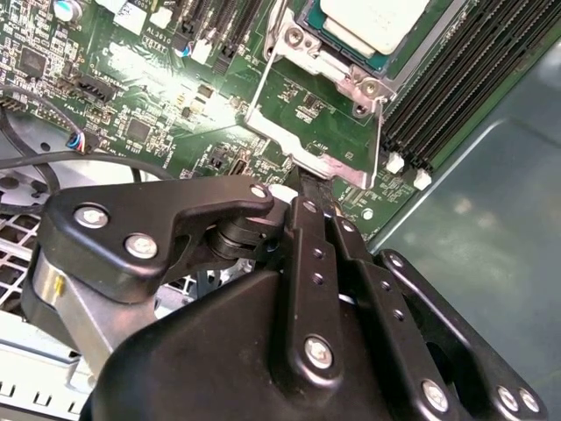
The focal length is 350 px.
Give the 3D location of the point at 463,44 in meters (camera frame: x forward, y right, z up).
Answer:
(0.170, 0.091, 0.081)

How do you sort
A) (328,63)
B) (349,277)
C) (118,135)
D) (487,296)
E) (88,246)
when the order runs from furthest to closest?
(118,135), (328,63), (487,296), (349,277), (88,246)

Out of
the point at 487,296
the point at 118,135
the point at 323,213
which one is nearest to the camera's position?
the point at 323,213

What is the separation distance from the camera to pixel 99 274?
2.60 inches

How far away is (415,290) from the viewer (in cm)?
10.8

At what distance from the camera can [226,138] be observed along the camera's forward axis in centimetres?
19.8

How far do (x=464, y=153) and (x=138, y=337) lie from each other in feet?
0.65

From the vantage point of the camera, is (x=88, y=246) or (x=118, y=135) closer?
(x=88, y=246)

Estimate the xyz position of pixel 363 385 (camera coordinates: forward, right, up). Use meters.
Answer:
(0.069, 0.017, -0.035)

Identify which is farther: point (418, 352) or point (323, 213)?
point (323, 213)

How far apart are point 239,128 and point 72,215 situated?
13.6 centimetres

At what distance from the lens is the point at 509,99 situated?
0.18 metres

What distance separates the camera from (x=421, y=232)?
0.666 feet

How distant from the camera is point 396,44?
16.4cm

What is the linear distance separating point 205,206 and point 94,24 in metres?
0.13

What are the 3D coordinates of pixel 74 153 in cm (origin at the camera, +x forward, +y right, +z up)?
(19.0, -11.3, 3.0)

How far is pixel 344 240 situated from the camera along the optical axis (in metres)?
0.12

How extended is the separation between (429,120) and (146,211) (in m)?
0.17

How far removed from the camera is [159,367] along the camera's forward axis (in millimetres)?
53

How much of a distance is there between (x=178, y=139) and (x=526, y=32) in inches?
7.34

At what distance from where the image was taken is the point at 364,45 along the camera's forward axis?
16.5 centimetres

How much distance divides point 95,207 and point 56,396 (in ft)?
0.58

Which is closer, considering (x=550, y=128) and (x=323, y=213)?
(x=323, y=213)
